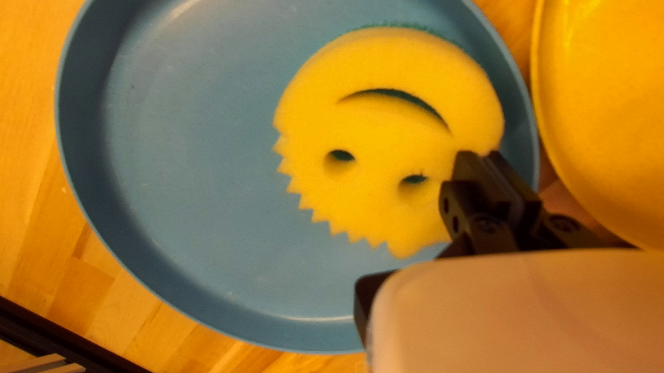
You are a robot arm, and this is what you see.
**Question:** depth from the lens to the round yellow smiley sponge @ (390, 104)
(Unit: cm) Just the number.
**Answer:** 15.0

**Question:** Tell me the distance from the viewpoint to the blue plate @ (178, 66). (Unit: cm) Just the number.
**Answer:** 19.1

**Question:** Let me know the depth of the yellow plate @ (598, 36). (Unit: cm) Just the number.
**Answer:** 16.0

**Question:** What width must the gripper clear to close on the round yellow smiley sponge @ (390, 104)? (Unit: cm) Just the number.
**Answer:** 7.8

